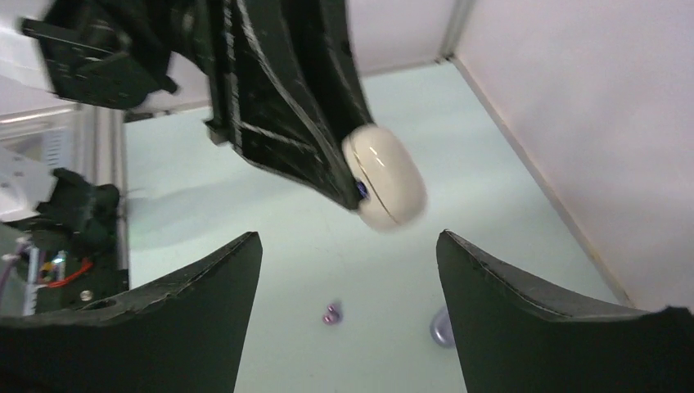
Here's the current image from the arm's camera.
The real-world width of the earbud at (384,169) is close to 3.0 centimeters.
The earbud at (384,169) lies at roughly 16.5 centimeters from the camera.
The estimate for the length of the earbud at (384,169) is 5.1 centimeters.
